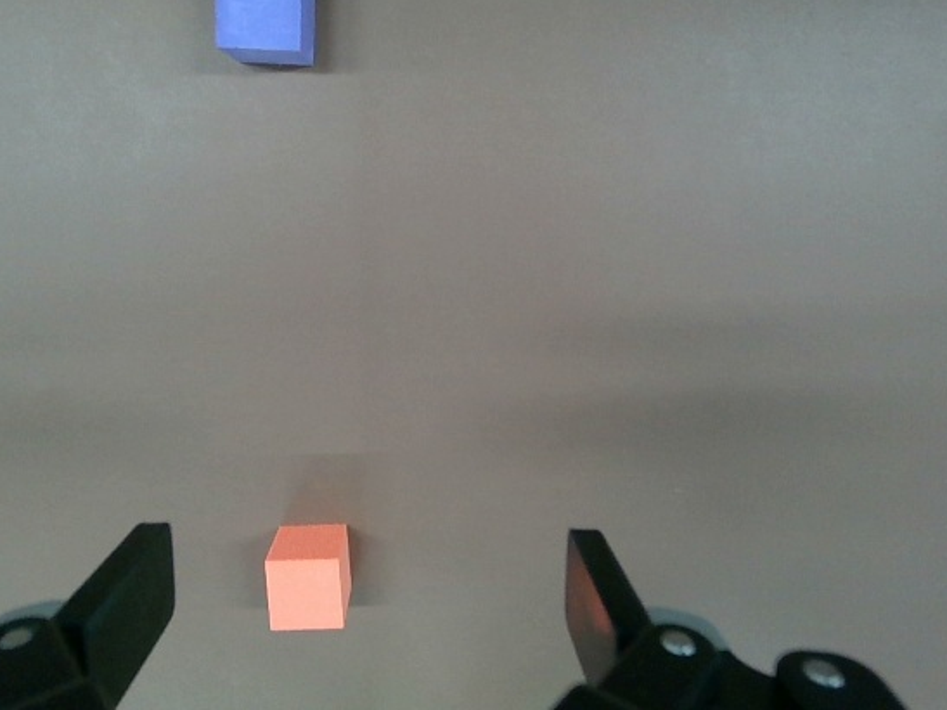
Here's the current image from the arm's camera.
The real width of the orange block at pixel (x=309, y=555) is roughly 2.7 in.
